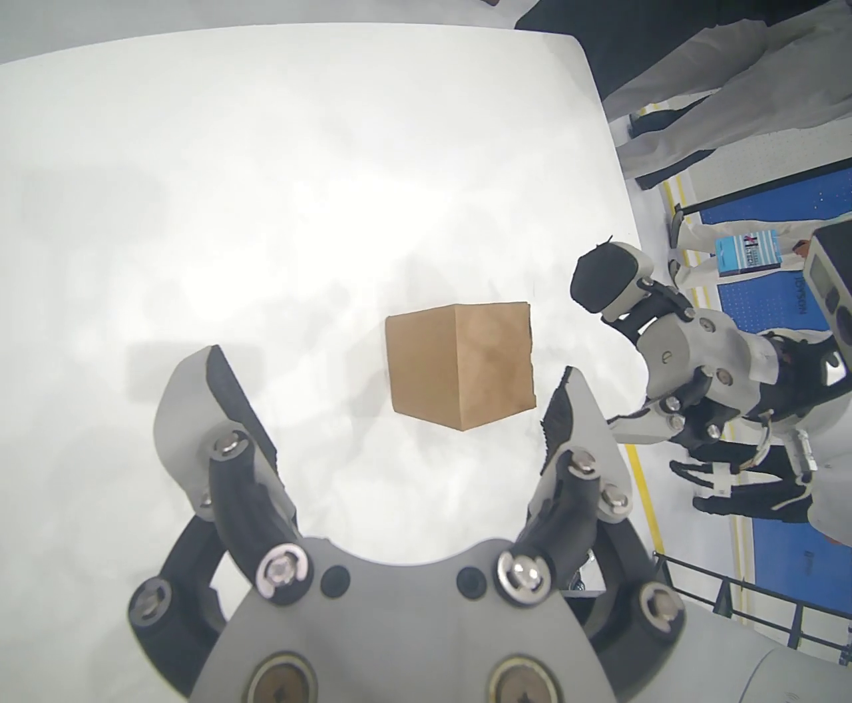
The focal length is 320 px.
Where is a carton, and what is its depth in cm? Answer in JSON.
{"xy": [460, 367], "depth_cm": 20.0}
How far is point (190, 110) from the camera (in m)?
0.178
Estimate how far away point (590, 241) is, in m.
0.455
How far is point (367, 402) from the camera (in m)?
0.249
